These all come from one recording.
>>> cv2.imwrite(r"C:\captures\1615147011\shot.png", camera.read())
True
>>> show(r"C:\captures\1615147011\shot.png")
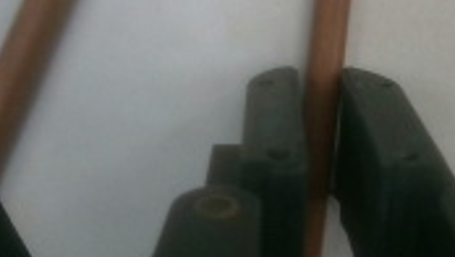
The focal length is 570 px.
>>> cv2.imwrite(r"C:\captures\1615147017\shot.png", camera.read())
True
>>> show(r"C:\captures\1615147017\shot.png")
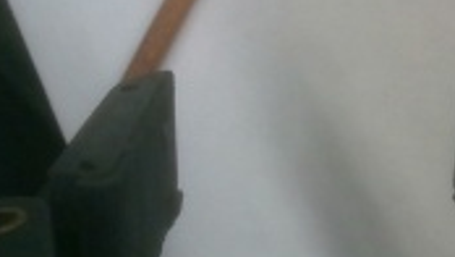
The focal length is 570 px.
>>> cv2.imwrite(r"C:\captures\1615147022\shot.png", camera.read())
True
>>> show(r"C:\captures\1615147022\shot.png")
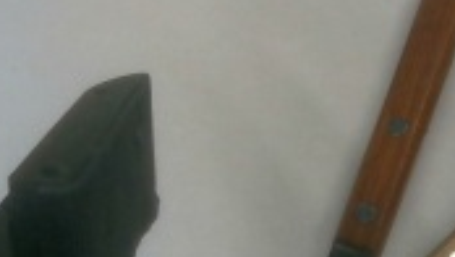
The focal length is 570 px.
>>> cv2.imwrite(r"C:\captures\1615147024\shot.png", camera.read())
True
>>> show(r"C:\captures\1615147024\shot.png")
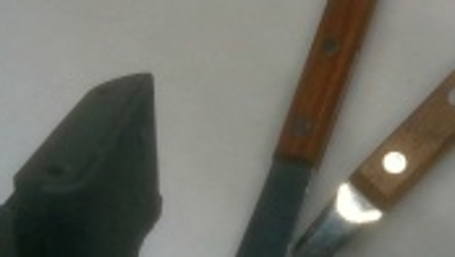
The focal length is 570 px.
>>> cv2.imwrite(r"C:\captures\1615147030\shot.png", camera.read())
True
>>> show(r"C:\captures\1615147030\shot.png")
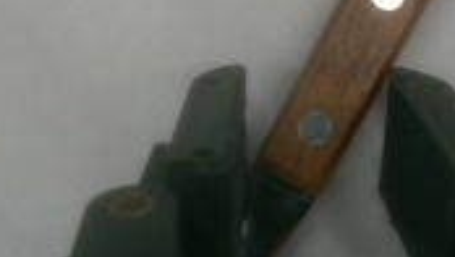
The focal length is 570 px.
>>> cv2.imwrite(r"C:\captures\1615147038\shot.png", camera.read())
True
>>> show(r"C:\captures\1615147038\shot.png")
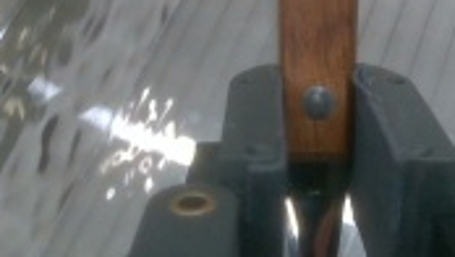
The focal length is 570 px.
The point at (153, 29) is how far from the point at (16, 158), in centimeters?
6.6 centimeters.
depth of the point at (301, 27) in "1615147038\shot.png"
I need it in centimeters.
8.4 centimeters.
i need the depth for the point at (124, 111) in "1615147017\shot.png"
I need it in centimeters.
8.8 centimeters.
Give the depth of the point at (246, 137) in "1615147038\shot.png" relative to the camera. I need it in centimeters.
7.9 centimeters.
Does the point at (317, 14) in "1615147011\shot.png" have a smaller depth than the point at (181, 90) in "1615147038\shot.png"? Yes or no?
Yes.
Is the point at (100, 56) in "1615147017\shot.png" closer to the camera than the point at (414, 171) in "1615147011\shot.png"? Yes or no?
No.
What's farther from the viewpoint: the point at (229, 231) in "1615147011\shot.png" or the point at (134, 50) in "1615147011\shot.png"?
The point at (134, 50) in "1615147011\shot.png".
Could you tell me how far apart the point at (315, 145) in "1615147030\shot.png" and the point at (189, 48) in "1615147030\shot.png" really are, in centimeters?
3.8 centimeters.
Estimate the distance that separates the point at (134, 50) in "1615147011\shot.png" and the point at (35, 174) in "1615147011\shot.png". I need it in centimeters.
3.2 centimeters.
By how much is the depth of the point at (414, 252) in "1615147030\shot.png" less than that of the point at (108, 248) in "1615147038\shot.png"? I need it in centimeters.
10.9 centimeters.
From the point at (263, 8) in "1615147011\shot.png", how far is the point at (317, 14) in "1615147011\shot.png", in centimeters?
1.1 centimeters.
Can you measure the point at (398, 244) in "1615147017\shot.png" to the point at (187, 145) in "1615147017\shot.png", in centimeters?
6.3 centimeters.
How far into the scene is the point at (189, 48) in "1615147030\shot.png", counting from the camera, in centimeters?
11.3 centimeters.
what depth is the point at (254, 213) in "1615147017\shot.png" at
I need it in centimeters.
15.7 centimeters.
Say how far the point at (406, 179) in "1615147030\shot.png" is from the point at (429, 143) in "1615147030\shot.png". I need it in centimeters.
1.0 centimeters.
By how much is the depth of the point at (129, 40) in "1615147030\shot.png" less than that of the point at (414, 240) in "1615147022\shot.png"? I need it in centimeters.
4.8 centimeters.
